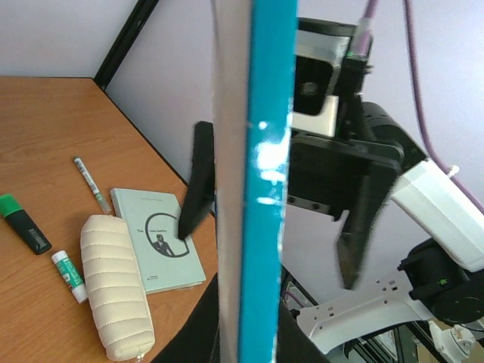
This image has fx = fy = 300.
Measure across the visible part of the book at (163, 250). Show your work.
Physical span ≈ 21.8 cm
Edge pixels: (140, 190), (177, 288)
Apparent span = √((177 − 140)² + (288 − 190)²) = 105 px
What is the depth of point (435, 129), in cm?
64.0
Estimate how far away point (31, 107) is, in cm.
59.9
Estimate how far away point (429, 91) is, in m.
0.62
